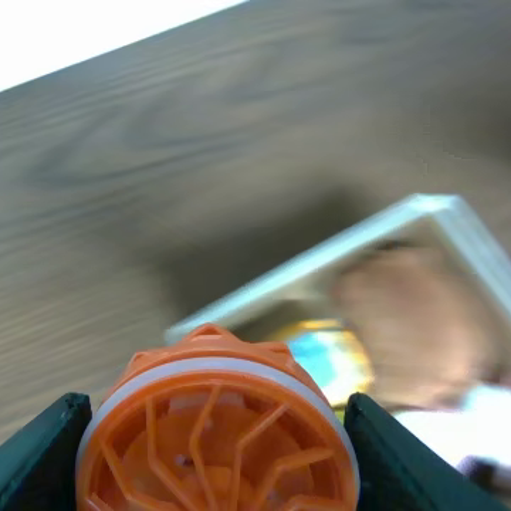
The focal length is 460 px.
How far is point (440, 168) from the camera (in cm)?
41.8
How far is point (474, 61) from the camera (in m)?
0.462
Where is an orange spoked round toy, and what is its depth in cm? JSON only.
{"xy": [215, 437], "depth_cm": 7.6}
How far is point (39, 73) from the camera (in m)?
0.441
